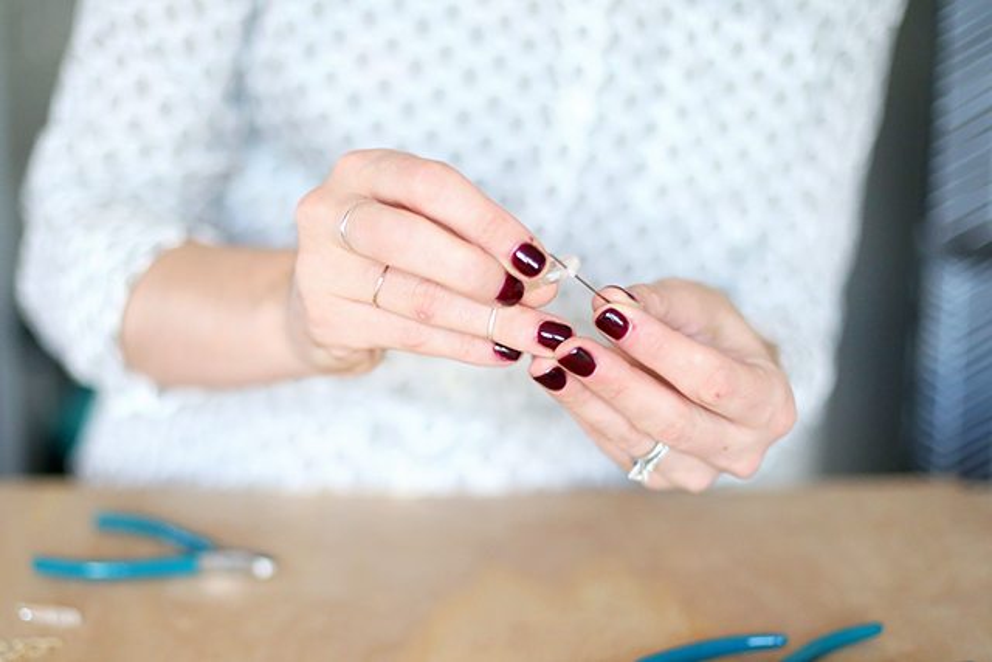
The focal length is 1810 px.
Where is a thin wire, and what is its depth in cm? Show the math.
Position in the image: (578, 278)
Endpoints: (549, 253), (608, 303)
Size in pixels = √((608 - 549)² + (303 - 253)²) = 77 px
Physical size ≈ 2.9 cm
Depth = focal length × physical size / size in pixels = 1810 × 2.9 / 77 = 68.2 cm
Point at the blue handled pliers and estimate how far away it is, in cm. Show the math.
Position in the image: (157, 565)
Endpoints: (36, 555), (272, 558)
Size in pixels = √((272 - 36)² + (558 - 555)²) = 236 px
Physical size ≈ 10.1 cm
Depth = focal length × physical size / size in pixels = 1810 × 10.1 / 236 = 77.5 cm
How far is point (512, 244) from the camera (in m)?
0.66
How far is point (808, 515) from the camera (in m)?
0.84
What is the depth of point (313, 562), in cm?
78.8
